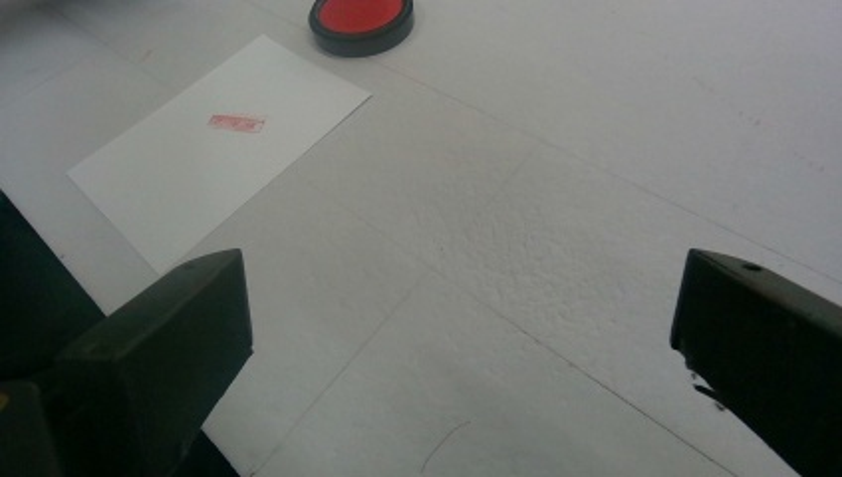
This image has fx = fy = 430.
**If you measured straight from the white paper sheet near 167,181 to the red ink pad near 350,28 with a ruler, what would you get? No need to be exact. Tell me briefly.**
That's roughly 14 cm.

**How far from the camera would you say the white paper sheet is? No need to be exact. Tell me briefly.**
Maybe 23 cm.

